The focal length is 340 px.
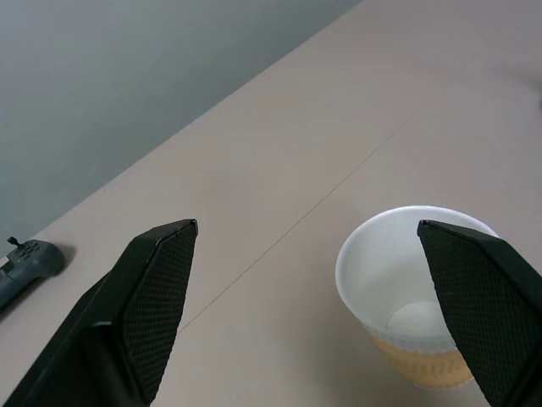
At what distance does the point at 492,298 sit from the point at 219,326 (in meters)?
0.239

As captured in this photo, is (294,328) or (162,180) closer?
(294,328)

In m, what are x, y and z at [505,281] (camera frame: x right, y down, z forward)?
(0.046, 0.015, 0.065)

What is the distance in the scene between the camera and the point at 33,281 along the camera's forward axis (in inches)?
15.62

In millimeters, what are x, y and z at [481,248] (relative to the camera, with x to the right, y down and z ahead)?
(46, 10, 73)

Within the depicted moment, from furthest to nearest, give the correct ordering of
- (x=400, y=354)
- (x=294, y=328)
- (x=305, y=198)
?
(x=305, y=198)
(x=294, y=328)
(x=400, y=354)

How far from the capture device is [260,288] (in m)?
0.290

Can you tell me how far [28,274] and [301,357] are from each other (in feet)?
1.043

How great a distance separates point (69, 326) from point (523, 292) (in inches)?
3.25

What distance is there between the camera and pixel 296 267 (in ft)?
0.964

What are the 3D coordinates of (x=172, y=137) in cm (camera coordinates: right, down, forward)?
(-16.7, -11.3, 56.1)

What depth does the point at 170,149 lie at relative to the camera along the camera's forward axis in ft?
1.726

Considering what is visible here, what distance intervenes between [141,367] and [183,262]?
0.096 ft

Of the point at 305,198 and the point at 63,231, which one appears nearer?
the point at 305,198

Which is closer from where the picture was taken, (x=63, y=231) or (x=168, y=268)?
(x=168, y=268)

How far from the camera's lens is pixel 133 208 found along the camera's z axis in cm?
43.3

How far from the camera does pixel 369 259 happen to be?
0.188 metres

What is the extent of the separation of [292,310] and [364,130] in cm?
23.1

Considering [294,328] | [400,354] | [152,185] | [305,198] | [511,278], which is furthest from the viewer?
[152,185]

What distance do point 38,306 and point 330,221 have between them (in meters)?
0.334

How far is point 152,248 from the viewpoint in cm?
7.2

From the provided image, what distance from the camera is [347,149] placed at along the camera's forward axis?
37.6 centimetres

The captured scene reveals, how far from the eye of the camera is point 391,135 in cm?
37.0
